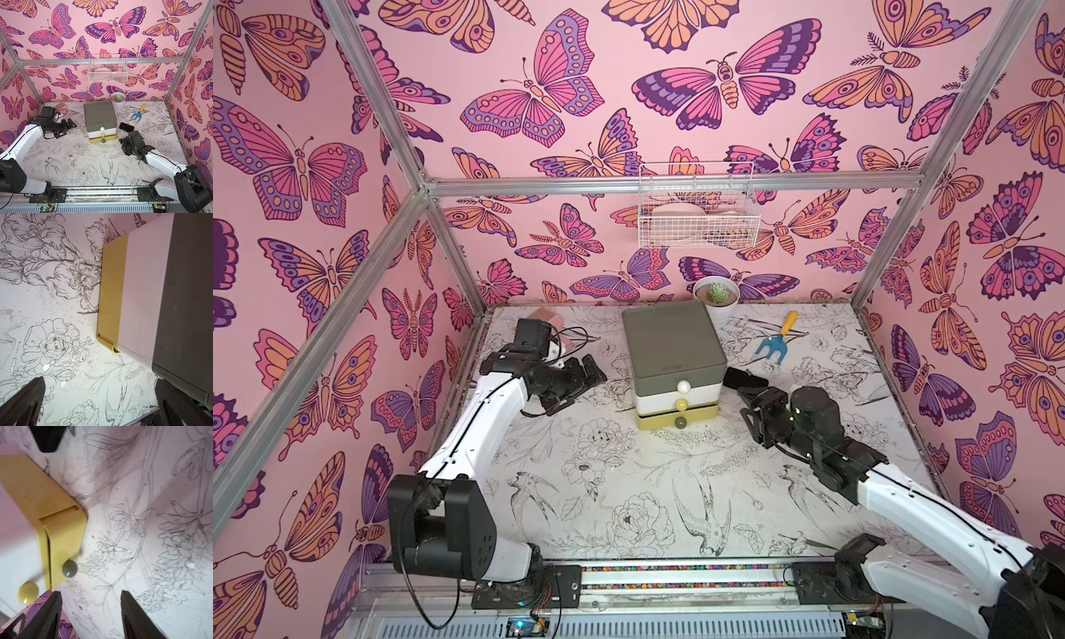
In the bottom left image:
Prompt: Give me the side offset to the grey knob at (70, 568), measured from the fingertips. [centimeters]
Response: Maybe 4 cm to the left.

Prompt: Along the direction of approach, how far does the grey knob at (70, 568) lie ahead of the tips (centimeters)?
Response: Around 9 cm to go.

